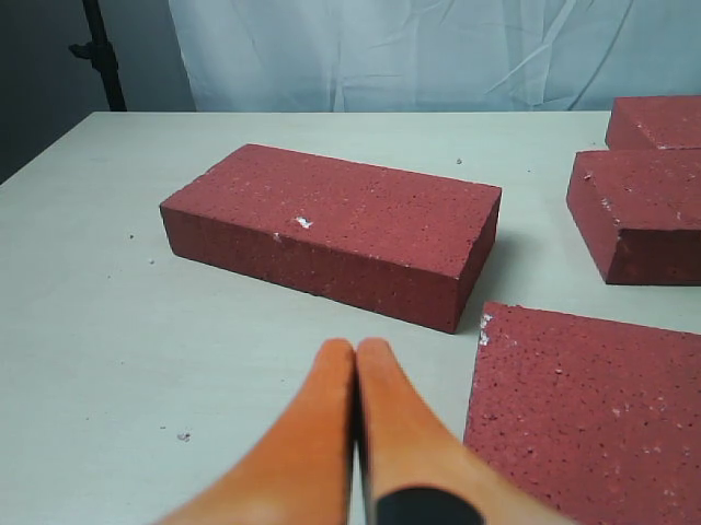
pixel (197, 391) distance from lens: 32.8 centimeters
pixel (451, 103) camera range: 69.4 centimeters
pixel (435, 254) camera distance: 34.9 centimeters
